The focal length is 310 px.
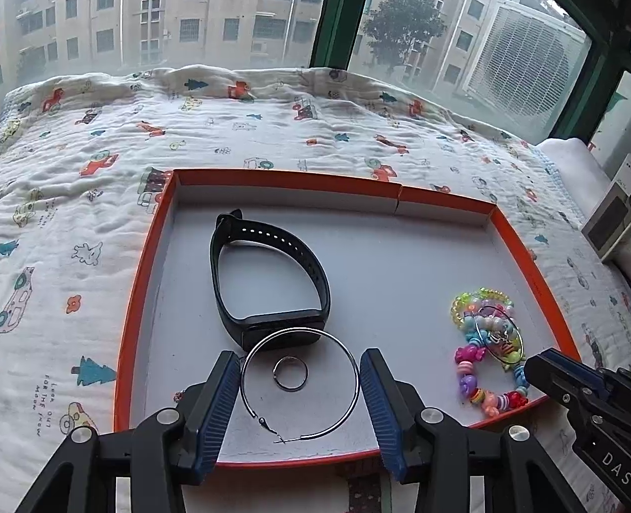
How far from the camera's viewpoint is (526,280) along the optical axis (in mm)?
232

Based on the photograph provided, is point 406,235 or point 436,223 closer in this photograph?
point 406,235

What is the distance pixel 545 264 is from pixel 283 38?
45.7 centimetres

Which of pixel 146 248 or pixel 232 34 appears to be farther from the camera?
pixel 232 34

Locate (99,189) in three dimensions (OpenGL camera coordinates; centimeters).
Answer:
(-18.6, 6.2, -21.5)

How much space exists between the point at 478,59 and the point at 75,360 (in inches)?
26.82

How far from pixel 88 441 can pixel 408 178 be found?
0.334 metres

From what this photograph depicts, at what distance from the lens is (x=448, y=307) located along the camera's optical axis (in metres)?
0.208

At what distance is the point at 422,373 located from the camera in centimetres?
16.9

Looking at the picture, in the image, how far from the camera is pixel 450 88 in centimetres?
47.2

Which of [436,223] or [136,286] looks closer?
[136,286]

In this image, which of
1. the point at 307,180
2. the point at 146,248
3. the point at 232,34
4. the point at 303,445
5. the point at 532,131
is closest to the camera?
the point at 303,445

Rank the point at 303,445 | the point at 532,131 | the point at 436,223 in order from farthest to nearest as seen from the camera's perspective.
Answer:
the point at 532,131 > the point at 436,223 > the point at 303,445

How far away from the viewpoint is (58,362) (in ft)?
0.402

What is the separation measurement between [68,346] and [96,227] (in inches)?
3.85

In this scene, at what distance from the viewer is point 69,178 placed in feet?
0.701

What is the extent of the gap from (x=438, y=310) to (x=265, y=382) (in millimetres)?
129

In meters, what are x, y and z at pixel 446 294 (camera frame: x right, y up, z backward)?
(0.099, -0.027, -0.216)

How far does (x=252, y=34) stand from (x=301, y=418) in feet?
1.522

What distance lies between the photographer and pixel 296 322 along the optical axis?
15.0cm

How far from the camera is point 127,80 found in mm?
316

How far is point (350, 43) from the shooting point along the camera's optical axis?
0.369m

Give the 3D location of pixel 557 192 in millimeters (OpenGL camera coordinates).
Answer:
(460, 129, -441)
